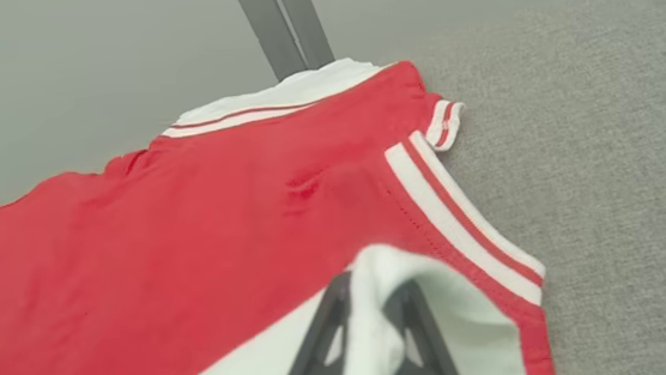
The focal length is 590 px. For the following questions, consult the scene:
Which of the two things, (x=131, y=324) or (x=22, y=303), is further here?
(x=22, y=303)

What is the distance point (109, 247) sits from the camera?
0.979 ft

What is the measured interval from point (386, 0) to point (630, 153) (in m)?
0.491

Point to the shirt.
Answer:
(86, 314)

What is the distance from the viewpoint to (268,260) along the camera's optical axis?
0.780 feet

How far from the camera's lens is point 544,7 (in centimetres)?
36.8

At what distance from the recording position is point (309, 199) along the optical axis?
0.838 feet

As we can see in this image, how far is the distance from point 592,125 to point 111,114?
2.173 feet

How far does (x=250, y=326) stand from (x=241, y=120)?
18.3 cm

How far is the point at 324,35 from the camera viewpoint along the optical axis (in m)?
0.704

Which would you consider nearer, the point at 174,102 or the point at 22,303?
the point at 22,303

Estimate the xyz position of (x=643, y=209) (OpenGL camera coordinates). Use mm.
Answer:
(109, -8, -204)

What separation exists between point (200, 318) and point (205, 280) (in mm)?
21

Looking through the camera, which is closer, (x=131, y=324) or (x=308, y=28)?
(x=131, y=324)

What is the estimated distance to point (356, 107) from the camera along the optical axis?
0.322 meters

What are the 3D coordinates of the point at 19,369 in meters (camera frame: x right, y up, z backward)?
(-0.134, -0.078, -0.248)

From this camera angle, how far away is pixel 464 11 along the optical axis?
26.70 inches

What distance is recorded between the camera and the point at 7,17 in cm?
70.5
